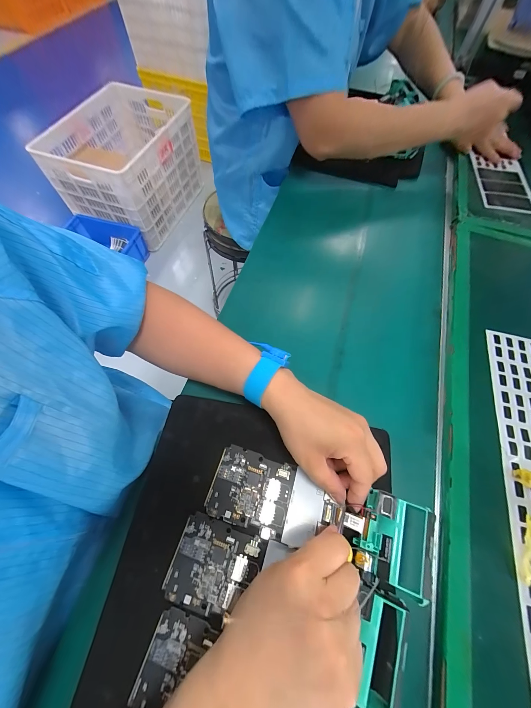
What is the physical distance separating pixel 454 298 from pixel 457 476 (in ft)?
0.771

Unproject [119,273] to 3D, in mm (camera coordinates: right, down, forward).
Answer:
(-147, -81, 260)

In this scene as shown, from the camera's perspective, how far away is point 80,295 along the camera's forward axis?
20.7cm

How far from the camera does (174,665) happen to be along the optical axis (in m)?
0.202

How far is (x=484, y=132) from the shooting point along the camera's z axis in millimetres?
413

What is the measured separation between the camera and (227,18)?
1.209ft

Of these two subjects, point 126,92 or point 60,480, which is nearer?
point 60,480

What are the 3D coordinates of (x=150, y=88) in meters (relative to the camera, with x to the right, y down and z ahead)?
(-0.553, -1.279, 1.242)

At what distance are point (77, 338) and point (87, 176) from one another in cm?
124.7

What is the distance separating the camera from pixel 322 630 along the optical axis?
0.494 feet

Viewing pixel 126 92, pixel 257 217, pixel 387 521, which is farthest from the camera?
pixel 126 92

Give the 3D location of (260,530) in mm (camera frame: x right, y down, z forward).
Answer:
(-5, 162, 237)

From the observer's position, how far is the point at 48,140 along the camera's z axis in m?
1.072

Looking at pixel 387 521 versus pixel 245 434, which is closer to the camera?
pixel 387 521

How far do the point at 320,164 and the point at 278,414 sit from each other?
1.445 feet

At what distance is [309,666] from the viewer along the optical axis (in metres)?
0.148

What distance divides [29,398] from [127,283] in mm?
135

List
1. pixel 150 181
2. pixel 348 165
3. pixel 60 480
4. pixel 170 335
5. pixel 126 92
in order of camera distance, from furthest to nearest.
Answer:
pixel 126 92, pixel 150 181, pixel 348 165, pixel 170 335, pixel 60 480

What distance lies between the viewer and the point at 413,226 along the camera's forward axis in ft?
1.466

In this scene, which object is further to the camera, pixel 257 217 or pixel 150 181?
pixel 150 181

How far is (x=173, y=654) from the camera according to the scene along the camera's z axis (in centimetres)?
20.5

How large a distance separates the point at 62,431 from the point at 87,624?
18.7cm

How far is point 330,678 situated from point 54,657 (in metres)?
0.230
